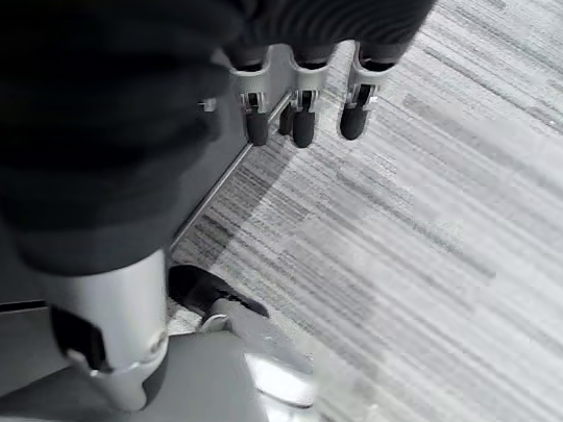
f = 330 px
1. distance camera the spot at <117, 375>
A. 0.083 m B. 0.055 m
A
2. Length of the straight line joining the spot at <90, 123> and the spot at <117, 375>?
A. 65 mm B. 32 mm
A
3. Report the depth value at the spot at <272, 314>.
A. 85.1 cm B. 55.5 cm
B
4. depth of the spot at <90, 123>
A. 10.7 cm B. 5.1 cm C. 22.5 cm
B
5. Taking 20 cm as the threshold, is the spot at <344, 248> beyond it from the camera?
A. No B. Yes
B
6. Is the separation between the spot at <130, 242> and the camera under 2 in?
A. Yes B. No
B
